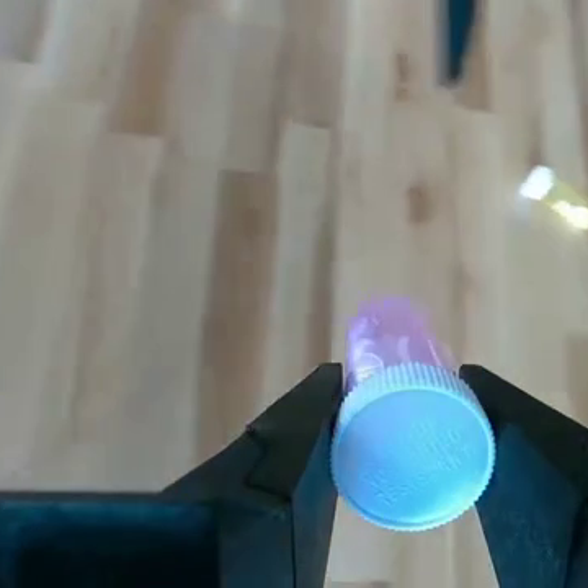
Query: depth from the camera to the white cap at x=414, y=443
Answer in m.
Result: Approx. 0.078 m.
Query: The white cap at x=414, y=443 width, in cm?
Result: Approx. 2.4 cm.
